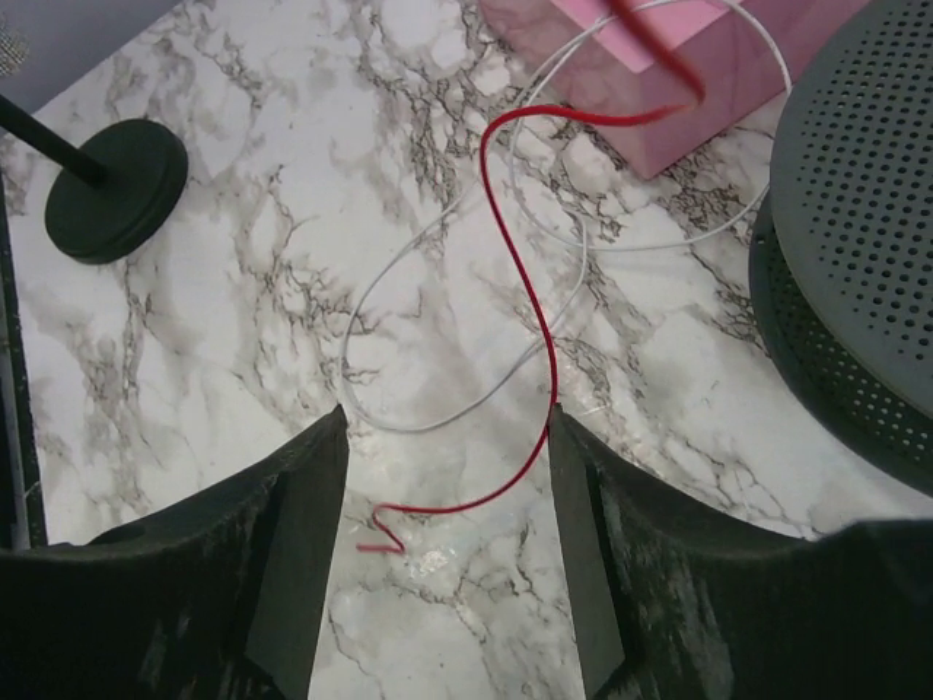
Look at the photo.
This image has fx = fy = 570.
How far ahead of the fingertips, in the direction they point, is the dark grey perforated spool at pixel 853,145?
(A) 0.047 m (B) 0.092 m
(B)
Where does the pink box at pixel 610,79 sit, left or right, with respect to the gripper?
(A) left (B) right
(B)
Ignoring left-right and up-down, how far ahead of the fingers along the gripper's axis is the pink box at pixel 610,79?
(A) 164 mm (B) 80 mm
(A)
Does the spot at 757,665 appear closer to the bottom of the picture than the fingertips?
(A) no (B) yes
(B)
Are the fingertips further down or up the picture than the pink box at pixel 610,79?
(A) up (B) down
(B)
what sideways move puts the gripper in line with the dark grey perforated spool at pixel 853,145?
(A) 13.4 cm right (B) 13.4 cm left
(A)
